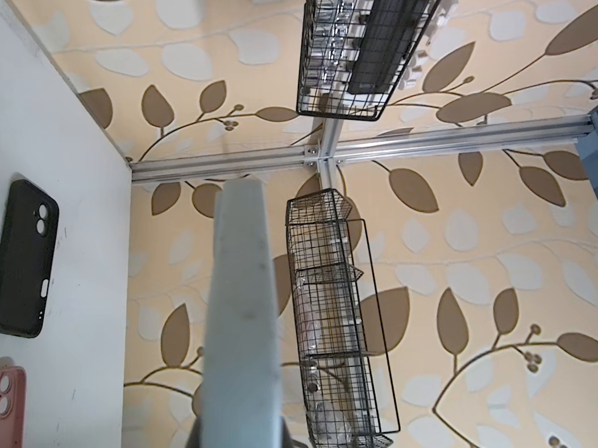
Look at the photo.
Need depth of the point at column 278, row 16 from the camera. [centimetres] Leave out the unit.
50.7

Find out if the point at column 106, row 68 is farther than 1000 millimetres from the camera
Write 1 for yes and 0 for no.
0

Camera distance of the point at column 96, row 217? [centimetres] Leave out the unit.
55.4

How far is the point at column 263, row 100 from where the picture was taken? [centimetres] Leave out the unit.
65.9

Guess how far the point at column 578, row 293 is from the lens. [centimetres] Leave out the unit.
79.0

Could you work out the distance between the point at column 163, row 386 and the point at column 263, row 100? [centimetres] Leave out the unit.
52.1

